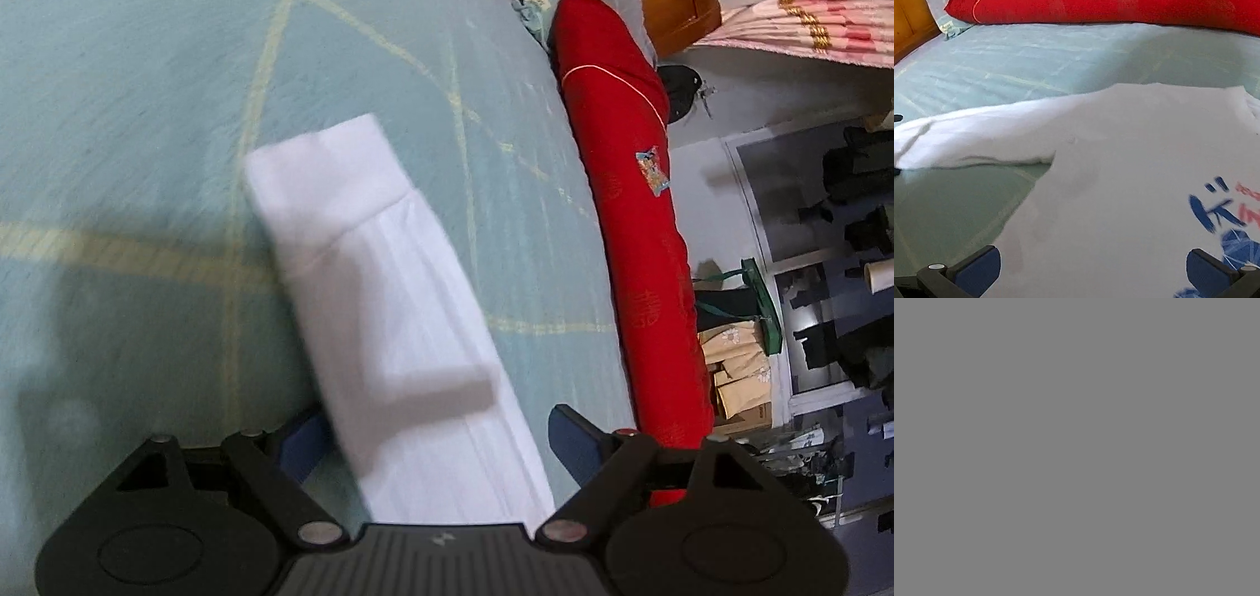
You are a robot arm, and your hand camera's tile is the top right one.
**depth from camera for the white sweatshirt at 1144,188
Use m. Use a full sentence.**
Relative to the camera, the white sweatshirt at 1144,188 sits at a depth of 0.241 meters.

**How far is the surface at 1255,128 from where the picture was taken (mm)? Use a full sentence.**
From where the picture was taken, the surface at 1255,128 is about 262 millimeters away.

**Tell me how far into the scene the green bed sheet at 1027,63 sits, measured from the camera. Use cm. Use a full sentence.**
Measured from the camera, the green bed sheet at 1027,63 is 54.0 centimeters away.

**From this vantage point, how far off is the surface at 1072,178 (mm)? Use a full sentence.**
The range from the camera to the surface at 1072,178 is 267 millimeters.

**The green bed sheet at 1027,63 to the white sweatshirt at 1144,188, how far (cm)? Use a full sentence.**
The Euclidean distance from the green bed sheet at 1027,63 to the white sweatshirt at 1144,188 measures 39.1 centimeters.

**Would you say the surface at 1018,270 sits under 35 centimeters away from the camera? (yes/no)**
yes

